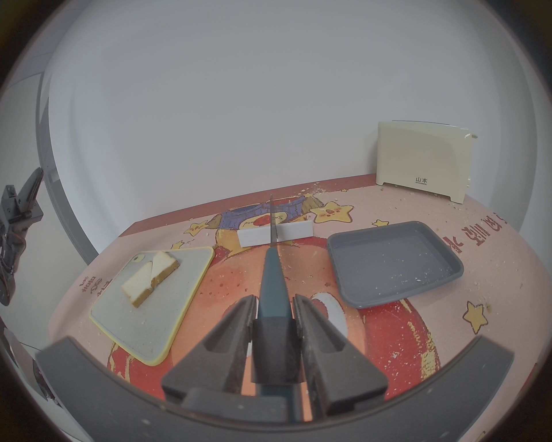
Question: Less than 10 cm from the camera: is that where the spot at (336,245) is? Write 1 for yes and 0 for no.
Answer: 0

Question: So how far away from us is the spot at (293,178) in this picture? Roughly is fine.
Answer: 42 cm

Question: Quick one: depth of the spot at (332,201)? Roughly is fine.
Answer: 30 cm

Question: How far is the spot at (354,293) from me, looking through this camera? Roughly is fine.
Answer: 13 cm

